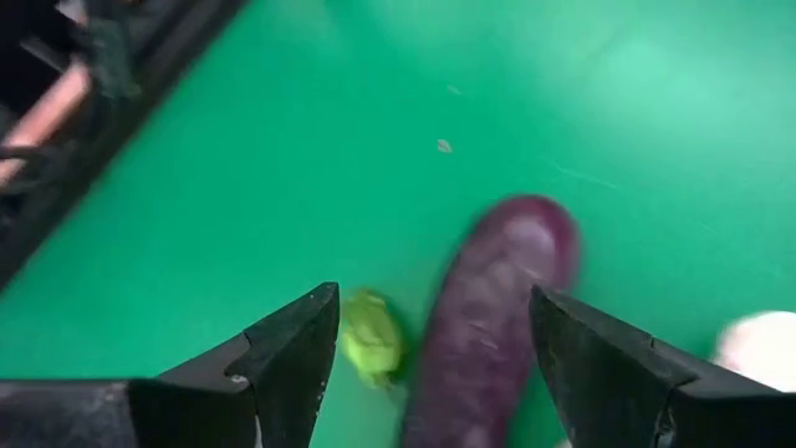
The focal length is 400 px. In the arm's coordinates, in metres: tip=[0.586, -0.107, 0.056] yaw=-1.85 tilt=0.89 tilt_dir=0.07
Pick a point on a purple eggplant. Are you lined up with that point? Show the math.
Purple eggplant: pixel (491, 325)
Where the gripper would land if it went straight down: (464, 320)
Gap right in the image ≈ 0.009 m
Gap up in the image ≈ -0.003 m
Image right, in the arm's axes = (cos(yaw), sin(yaw)) = (cos(-1.85), sin(-1.85)) = (-0.276, -0.961)
Image up, in the arm's axes = (-sin(yaw), cos(yaw)) = (0.961, -0.276)
Move = gap right × image right + gap up × image up = 0.009 × (-0.276, -0.961) + (-0.003) × (0.961, -0.276) = (-0.005, -0.008) m
Target = tip + move = (0.586, -0.107) + (-0.005, -0.008) = (0.581, -0.115) m
Length of the move = √((-0.005)² + (-0.008)²) = 0.009 m
Lined up (within 0.02 m)? 0.009 < 0.02, so yes
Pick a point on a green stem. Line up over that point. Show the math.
Green stem: pixel (371, 339)
Where the gripper would land if it went straight down: (464, 320)
Gap right in the image ≈ -0.041 m
Gap up in the image ≈ 0.000 m
Image right, in the arm's axes = (cos(yaw), sin(yaw)) = (cos(-1.85), sin(-1.85)) = (-0.276, -0.961)
Image up, in the arm's axes = (-sin(yaw), cos(yaw)) = (0.961, -0.276)
Move = gap right × image right + gap up × image up = -0.041 × (-0.276, -0.961) + 0.000 × (0.961, -0.276) = (0.011, 0.039) m
Target = tip + move = (0.586, -0.107) + (0.011, 0.039) = (0.597, -0.068) m
Length of the move = √(0.011² + 0.039²) = 0.041 m
Lined up before moving (within 0.02 m)? 0.041 ≥ 0.02, so no
